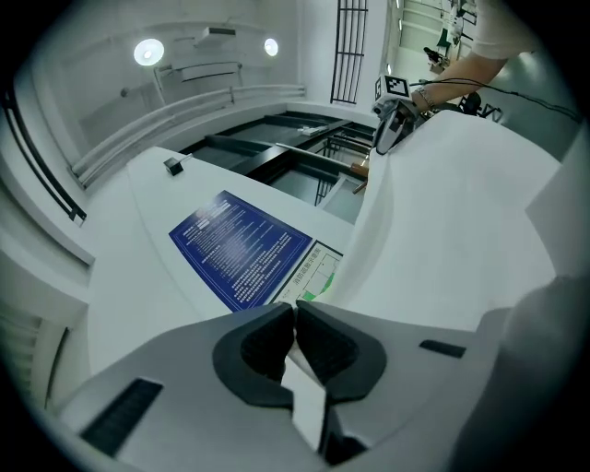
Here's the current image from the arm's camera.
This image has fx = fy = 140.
please estimate depth for pixel (248, 286) Answer: It's 34.7 cm away.
Distance between pixel (370, 128) and pixel (308, 258) please Answer: approx 388.3 cm
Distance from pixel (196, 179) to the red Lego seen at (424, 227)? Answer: I don't see the red Lego anywhere in the frame.
camera distance: the blue poster less than pixel (173, 215)? Answer yes or no. Answer: Yes.
